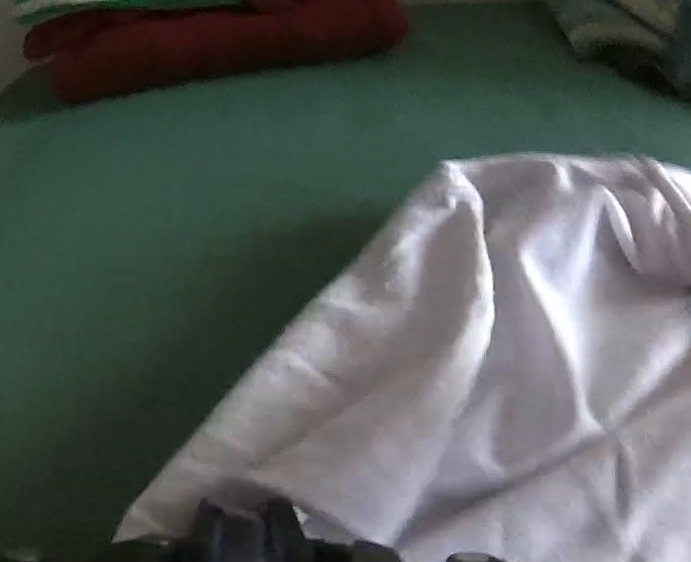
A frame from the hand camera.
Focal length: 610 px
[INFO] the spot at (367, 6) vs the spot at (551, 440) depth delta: 9 inches
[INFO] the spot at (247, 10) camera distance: 16 inches
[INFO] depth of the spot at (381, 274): 8 inches
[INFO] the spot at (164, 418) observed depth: 8 inches
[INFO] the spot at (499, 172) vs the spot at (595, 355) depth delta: 2 inches
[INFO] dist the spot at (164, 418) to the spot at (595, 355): 6 inches
